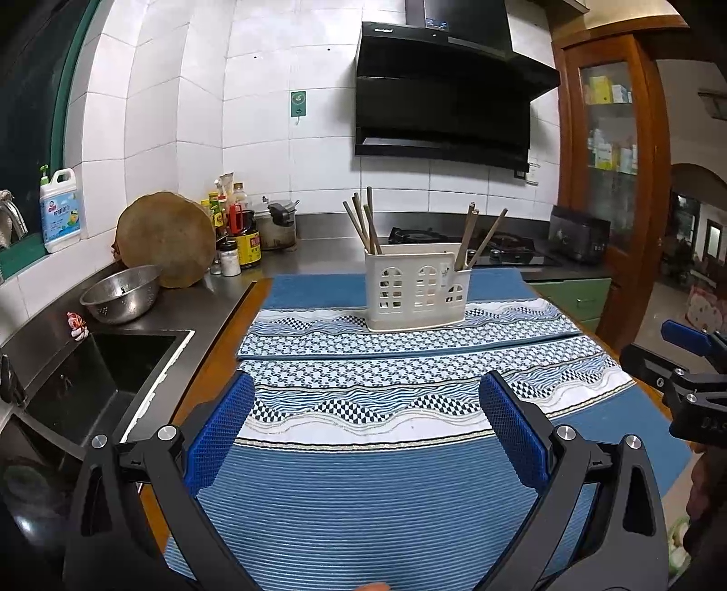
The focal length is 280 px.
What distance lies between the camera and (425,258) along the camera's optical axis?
45.4 cm

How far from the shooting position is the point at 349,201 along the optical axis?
1.25 metres

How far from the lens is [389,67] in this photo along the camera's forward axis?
884 mm

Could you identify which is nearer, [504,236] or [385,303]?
[385,303]

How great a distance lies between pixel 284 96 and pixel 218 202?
0.60 metres

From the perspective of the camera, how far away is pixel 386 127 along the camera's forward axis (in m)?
1.06

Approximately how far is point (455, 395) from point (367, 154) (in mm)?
1074

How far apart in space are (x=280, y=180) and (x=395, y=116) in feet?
1.95

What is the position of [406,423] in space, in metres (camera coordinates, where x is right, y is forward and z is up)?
(0.048, 0.312, -0.157)

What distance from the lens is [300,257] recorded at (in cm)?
99.2

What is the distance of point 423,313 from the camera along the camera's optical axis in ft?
1.63

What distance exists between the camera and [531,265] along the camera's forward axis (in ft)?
3.19

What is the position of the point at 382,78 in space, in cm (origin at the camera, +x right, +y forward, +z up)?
(6.9, 94.8, 93.0)

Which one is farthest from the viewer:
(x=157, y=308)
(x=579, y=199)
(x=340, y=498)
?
(x=579, y=199)

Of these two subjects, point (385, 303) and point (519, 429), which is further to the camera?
point (385, 303)

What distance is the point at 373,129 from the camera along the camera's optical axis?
3.487 feet

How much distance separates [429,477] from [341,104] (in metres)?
1.33
